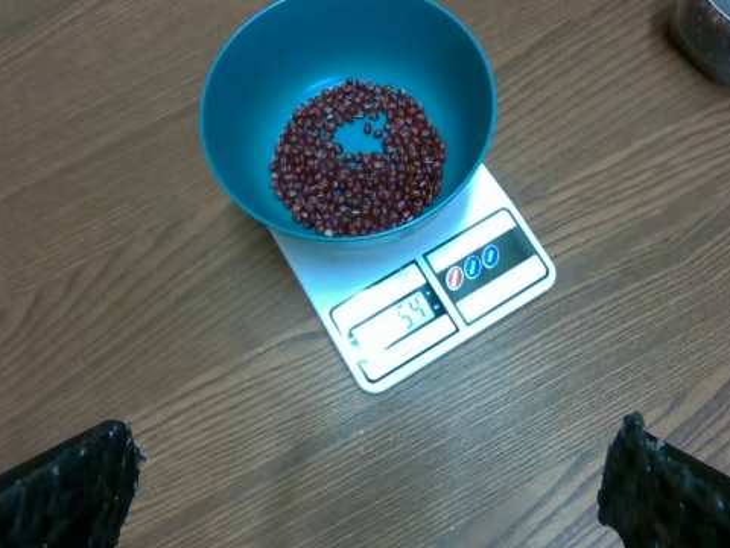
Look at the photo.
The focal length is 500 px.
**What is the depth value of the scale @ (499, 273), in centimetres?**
32.7

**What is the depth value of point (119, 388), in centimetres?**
34.3

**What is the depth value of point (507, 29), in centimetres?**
40.5

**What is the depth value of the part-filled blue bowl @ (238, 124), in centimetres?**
31.0

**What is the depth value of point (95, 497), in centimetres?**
8.4

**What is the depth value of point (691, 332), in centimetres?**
32.3

